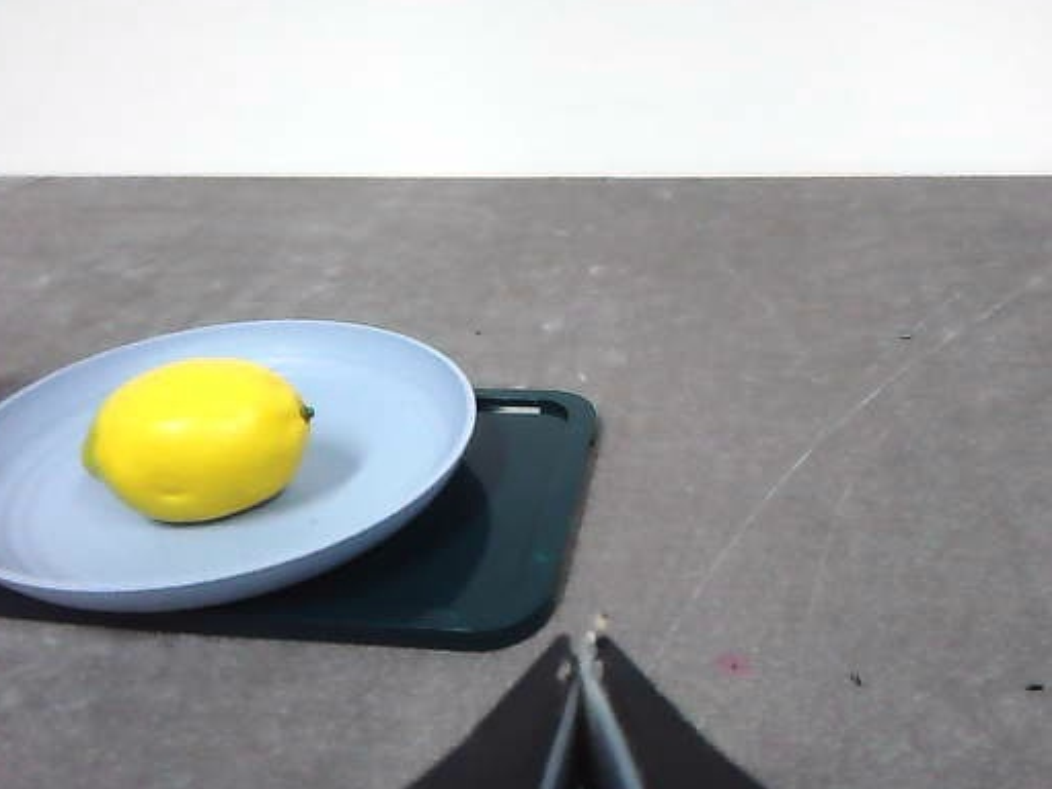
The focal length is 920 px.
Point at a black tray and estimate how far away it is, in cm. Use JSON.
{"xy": [467, 576], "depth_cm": 32.7}
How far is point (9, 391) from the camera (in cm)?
46.5
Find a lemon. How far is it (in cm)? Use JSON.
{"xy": [198, 440], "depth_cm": 31.9}
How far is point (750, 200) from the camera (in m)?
0.68
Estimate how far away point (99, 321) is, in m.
0.53
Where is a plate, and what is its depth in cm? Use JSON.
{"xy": [15, 508], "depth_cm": 35.1}
